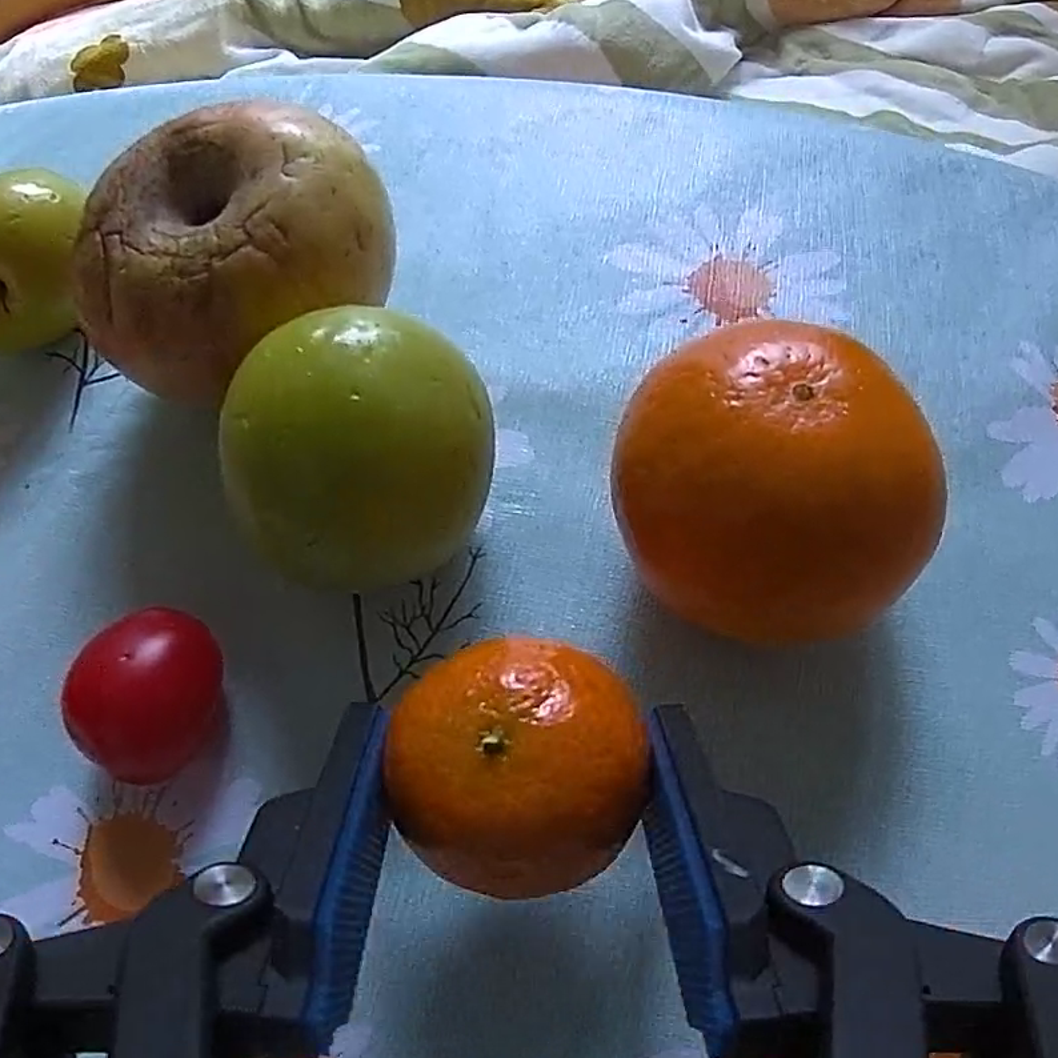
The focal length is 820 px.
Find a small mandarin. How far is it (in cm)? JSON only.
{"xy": [516, 764], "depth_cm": 9.6}
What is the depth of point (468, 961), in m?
0.130
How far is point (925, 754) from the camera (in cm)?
13.9
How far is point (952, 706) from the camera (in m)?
0.143
